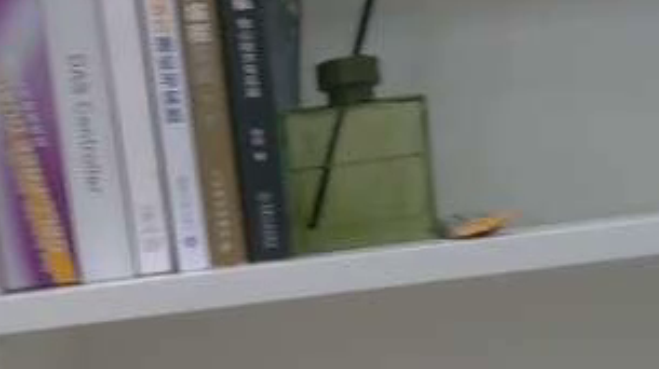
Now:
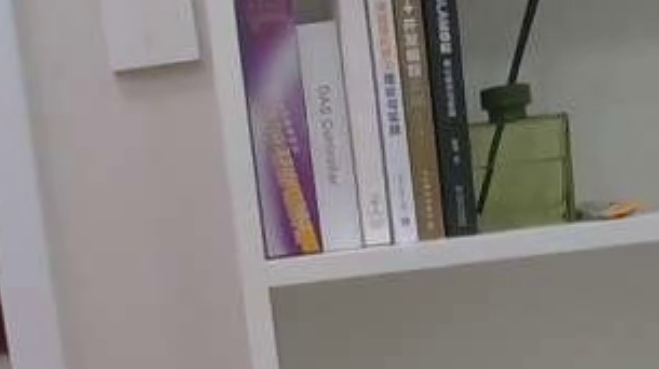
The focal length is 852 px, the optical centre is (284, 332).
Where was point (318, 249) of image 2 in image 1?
[75, 279]
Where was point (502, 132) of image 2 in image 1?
[343, 120]
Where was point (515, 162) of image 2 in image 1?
[360, 161]
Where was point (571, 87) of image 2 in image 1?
[454, 66]
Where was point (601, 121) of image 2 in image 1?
[492, 110]
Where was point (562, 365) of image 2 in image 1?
out of view
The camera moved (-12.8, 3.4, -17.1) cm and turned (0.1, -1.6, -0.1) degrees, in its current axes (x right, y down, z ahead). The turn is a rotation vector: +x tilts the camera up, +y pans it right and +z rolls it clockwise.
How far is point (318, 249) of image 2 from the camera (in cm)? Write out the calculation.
Same point in image 1: (75, 279)
Lens distortion: small
Corrected for the turn = (75, 279) rotated by (-0.1, 1.6, 0.1) degrees = (100, 280)
Parallax in x = 100 − 318 = -218 px
Pixels from centre = 100 − 284 = -184 px
Depth = (focal length × move right − pixels from centre × move ahead) / parallax = (852 × (-12.8) − (-184) × (-17.1)) / (-218) = (-10905.6 − 3146.4) / (-218) = -14052 / (-218) = 64.5 cm
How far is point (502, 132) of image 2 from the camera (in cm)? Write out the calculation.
Same point in image 1: (343, 120)
Lens distortion: small
Corrected for the turn = (343, 120) rotated by (-0.1, 1.6, 0.1) degrees = (367, 121)
Parallax in x = 367 − 502 = -135 px
Pixels from centre = 367 − 284 = 83 px
Depth = (focal length × move right − pixels from centre × move ahead) / parallax = (852 × (-12.8) − 83 × (-17.1)) / (-135) = (-10905.6 − (-1419.3)) / (-135) = -9486.3 / (-135) = 70.3 cm
